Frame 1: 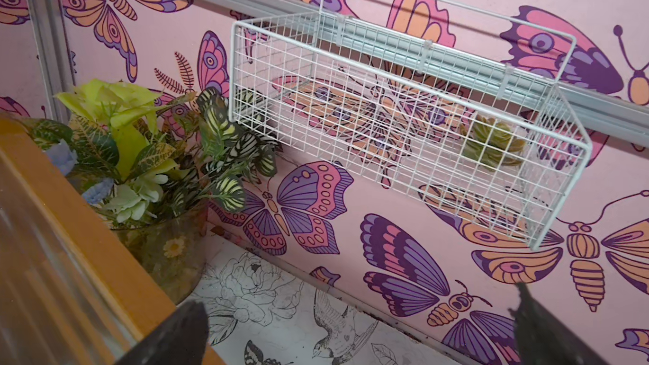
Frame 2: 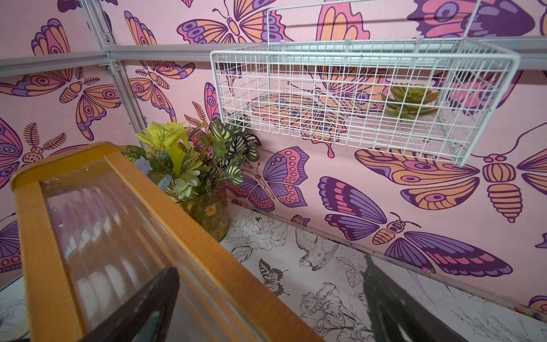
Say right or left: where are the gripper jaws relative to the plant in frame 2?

left

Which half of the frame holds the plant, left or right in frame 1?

left

